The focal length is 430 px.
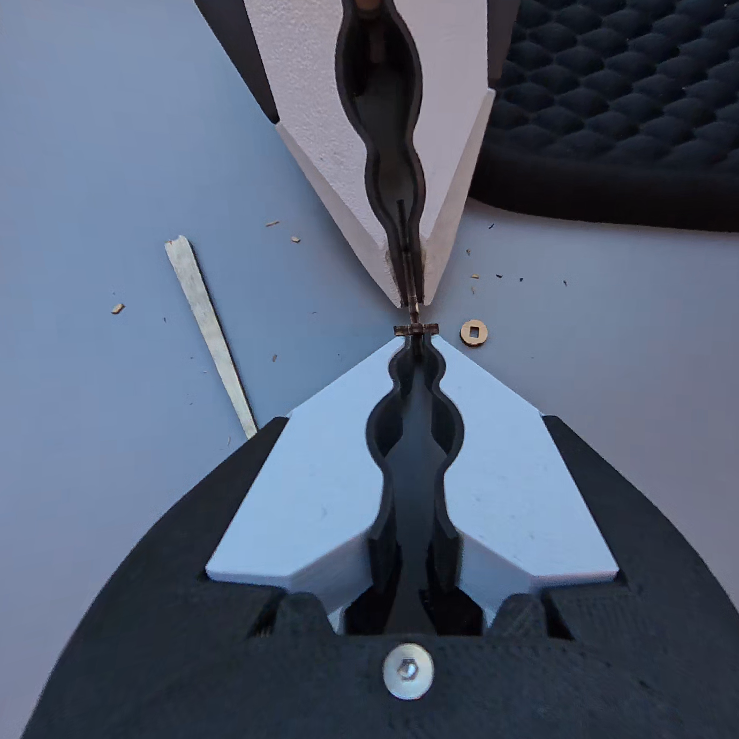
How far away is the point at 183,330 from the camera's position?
164 mm

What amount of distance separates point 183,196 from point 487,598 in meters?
0.178

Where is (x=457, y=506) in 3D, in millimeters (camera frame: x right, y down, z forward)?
(16, 24, 73)

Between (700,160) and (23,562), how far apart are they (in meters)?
0.267

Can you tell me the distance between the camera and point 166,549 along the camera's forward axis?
7.3 cm

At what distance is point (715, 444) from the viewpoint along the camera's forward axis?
13.8cm

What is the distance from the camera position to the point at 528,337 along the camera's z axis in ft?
0.506

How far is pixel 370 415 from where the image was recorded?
3.78 inches

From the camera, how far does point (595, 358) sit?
5.91 inches

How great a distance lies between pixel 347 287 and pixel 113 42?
0.518 feet

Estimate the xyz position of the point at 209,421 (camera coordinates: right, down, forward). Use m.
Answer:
(-0.052, 0.017, 0.154)

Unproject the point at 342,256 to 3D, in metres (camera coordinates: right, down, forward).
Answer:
(-0.008, -0.043, 0.169)

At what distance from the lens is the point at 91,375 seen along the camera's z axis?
0.528ft

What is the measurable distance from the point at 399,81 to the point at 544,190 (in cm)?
8.7

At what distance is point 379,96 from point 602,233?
4.44 inches

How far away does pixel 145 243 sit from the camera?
175 millimetres

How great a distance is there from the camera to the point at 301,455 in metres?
0.088

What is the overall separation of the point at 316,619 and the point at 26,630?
5.03 inches
